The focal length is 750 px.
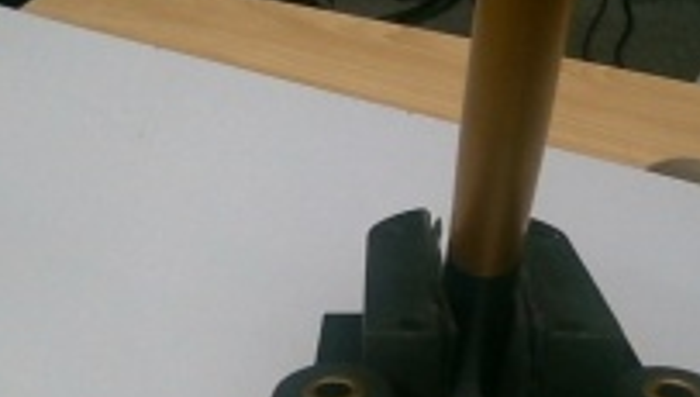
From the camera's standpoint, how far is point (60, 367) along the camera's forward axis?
337 mm

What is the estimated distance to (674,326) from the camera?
28.8cm

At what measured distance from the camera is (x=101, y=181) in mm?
425

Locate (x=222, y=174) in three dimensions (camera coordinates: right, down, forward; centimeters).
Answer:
(-6.8, -1.2, 41.0)

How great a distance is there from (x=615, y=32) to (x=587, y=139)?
1257 millimetres

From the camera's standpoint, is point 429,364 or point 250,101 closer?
point 429,364

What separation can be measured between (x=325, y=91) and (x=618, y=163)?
17.1 centimetres

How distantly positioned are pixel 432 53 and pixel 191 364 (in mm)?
257

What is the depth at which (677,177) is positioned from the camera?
0.370 meters

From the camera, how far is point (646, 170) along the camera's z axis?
37.4 centimetres

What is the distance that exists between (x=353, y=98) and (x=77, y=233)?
178 millimetres

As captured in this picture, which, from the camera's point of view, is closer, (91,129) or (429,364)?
(429,364)

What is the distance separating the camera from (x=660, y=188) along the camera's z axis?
0.340 meters

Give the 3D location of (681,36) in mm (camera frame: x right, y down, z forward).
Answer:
(668, -325, 1491)

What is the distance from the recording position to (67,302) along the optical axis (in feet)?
1.199

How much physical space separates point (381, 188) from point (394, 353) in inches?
11.81

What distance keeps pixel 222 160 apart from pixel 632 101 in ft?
0.755

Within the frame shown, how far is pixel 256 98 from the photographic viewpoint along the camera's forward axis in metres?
0.453

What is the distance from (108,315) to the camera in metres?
0.354

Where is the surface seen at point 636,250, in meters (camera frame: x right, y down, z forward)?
(0.125, 0.023, 0.317)
